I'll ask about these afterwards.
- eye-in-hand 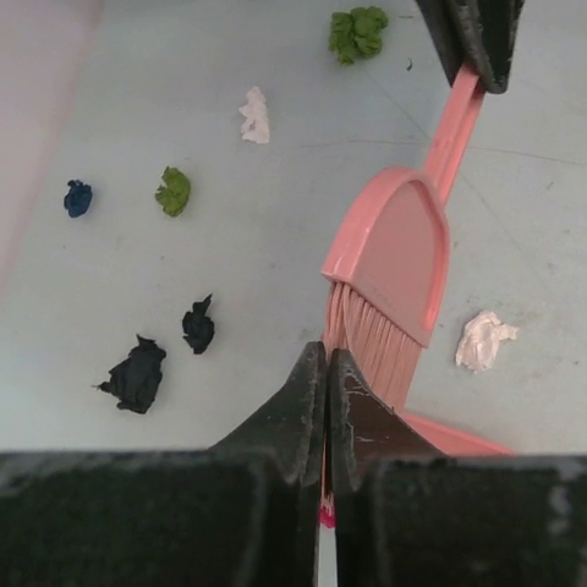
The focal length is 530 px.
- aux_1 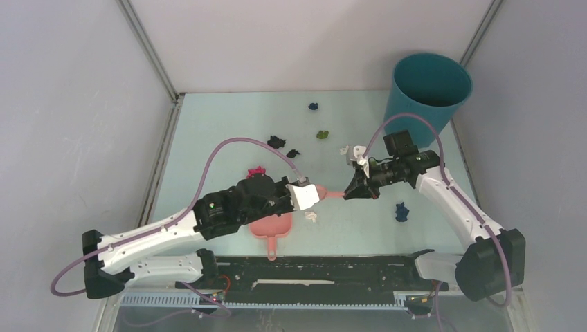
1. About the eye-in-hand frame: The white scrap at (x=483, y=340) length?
Probably 4.1 cm.
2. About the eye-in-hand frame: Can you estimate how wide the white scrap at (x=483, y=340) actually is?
I'd put it at 2.9 cm.
